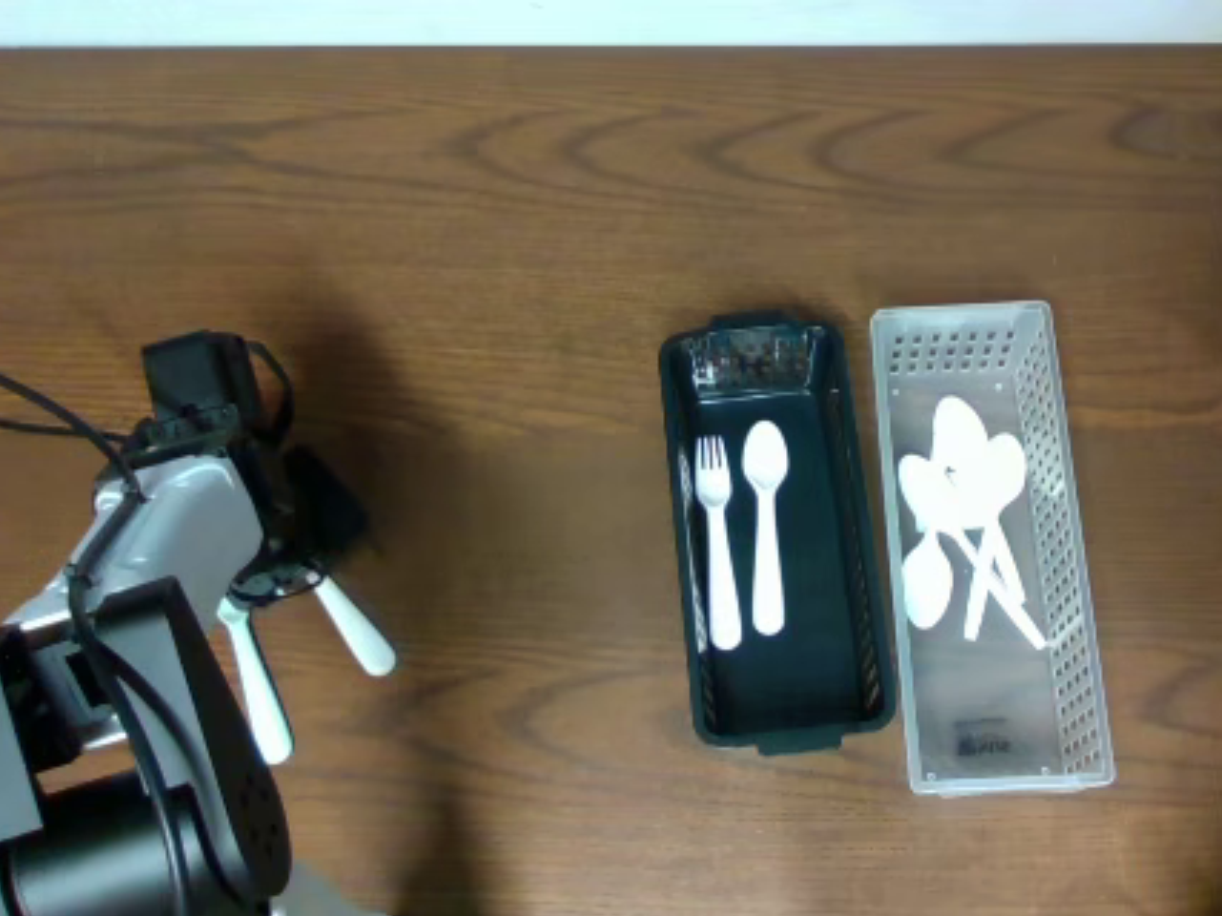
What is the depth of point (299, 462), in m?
0.85
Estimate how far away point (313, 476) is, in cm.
85.2
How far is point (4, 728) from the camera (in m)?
0.46
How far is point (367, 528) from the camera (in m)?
0.87
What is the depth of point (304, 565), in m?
0.84
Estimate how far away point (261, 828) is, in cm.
49.7
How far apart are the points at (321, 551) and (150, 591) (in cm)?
37.2
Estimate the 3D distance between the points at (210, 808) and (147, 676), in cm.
5.2
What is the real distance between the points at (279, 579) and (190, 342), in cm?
17.7
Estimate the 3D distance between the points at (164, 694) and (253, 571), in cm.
39.2
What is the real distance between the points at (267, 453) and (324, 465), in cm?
15.6
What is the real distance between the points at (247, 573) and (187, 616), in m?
0.37
